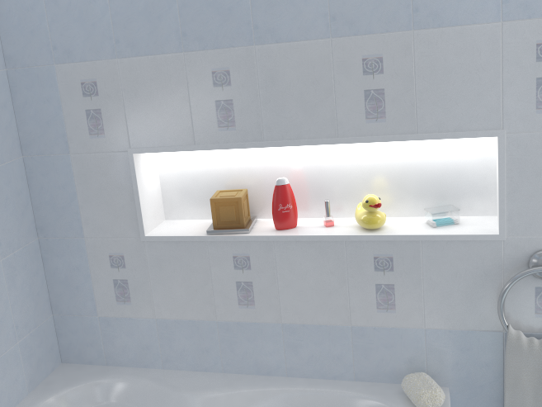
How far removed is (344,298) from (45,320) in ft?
3.98

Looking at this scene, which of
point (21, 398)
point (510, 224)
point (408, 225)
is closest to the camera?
point (510, 224)

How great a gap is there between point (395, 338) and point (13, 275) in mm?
1420

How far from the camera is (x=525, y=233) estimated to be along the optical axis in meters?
2.37

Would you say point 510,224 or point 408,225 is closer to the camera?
point 510,224

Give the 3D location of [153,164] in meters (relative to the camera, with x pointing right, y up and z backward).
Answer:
(-0.45, 0.15, -2.81)

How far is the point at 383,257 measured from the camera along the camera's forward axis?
2.51m

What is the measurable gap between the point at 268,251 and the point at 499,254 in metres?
0.77

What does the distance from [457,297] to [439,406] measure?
363 millimetres

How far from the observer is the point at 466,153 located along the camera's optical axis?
254cm

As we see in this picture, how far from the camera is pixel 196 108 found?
2530mm

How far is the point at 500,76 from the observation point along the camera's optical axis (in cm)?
226

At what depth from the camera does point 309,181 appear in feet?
8.87

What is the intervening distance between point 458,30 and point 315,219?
847 millimetres

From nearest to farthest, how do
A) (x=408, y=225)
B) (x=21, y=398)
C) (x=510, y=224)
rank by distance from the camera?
(x=510, y=224), (x=408, y=225), (x=21, y=398)

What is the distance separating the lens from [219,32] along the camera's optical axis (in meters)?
2.43

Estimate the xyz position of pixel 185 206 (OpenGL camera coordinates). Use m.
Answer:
(-0.34, -0.01, -2.86)

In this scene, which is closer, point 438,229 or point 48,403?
point 438,229

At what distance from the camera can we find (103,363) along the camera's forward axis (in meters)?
2.95

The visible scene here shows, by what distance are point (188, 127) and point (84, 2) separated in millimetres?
567

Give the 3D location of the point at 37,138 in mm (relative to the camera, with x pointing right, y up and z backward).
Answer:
(-886, 248, -2726)

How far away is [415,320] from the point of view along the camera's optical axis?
2.55 m
